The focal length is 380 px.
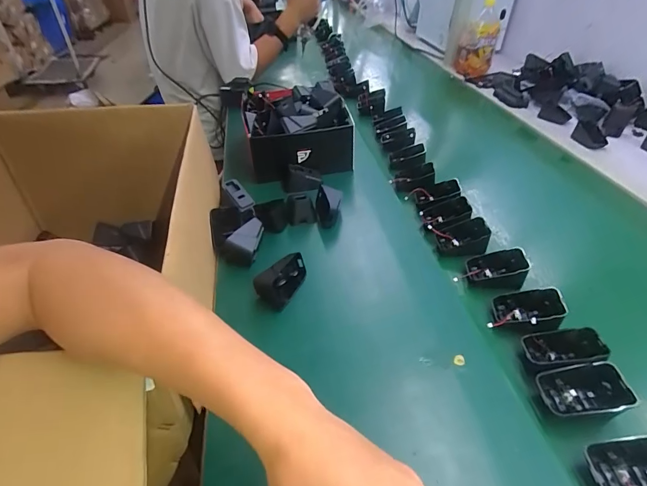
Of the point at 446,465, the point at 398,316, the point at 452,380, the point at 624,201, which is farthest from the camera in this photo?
the point at 624,201

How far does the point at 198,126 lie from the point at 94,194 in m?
0.272

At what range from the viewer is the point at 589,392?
366 millimetres

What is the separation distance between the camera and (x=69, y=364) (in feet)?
0.916

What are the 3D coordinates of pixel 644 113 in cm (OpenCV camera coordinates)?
(74.4, -30.0, 91.5)

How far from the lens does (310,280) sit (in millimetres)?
507

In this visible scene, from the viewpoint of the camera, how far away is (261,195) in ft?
2.269

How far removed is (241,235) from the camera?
52.2 cm

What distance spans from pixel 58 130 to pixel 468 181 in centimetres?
108.0

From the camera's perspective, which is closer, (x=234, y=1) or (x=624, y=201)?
(x=624, y=201)

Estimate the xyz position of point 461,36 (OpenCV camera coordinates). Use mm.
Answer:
(417, -626, 1174)

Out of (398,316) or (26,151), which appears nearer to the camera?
(398,316)

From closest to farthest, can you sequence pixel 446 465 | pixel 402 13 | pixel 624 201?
1. pixel 446 465
2. pixel 624 201
3. pixel 402 13

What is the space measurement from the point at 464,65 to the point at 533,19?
35.2cm

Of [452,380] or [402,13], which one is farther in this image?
[402,13]

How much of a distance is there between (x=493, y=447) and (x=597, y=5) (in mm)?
1394

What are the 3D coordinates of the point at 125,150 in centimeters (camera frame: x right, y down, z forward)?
(-36.1, -16.9, 68.7)

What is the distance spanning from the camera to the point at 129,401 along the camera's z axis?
0.940 ft

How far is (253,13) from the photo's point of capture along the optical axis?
133.8cm

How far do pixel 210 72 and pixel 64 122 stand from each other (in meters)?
0.594

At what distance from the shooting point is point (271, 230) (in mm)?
589

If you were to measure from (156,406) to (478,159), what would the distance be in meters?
1.164

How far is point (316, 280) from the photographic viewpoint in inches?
20.00
